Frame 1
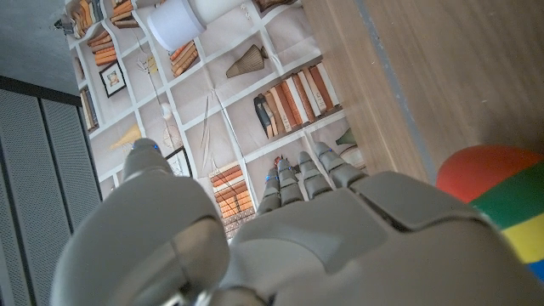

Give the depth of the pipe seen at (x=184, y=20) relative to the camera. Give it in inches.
Around 6.7 in.
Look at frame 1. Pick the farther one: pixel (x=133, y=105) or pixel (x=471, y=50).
Pixel (x=133, y=105).
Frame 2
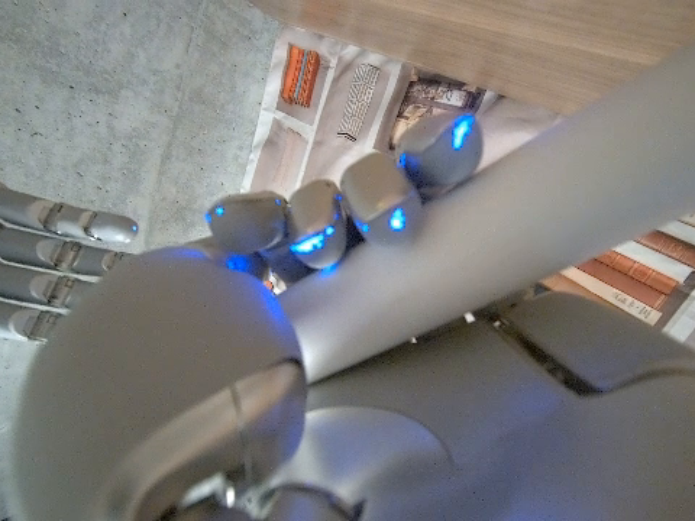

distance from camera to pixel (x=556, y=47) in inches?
Around 11.1 in.
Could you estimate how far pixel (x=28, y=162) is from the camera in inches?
Around 25.7 in.
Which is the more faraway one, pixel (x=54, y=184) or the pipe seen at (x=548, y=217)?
Pixel (x=54, y=184).
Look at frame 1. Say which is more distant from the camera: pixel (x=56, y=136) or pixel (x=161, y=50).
Pixel (x=56, y=136).
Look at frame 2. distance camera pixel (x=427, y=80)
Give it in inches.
Around 21.6 in.
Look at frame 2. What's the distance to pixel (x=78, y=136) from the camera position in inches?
Around 26.9 in.
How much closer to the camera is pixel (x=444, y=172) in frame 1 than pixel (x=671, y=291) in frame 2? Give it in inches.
8.3 in.
